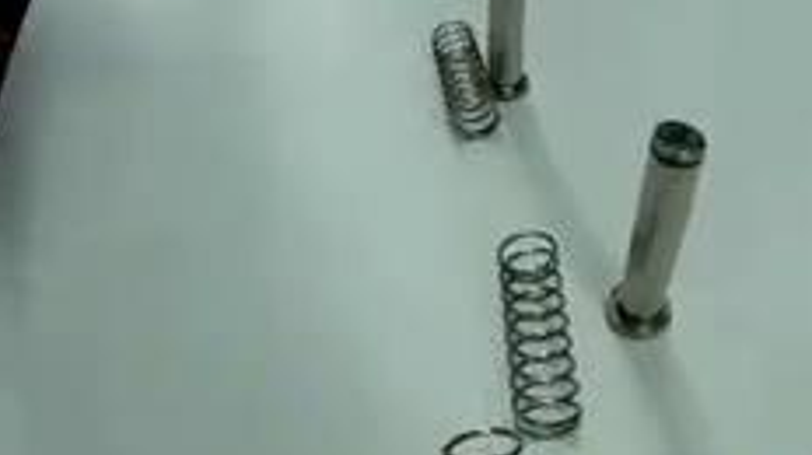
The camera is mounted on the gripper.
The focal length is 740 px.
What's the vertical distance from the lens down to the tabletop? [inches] The camera is 5.9 in above the tabletop.
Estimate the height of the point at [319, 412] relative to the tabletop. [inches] Relative to the tabletop, the height of the point at [319, 412] is 0.0 in.
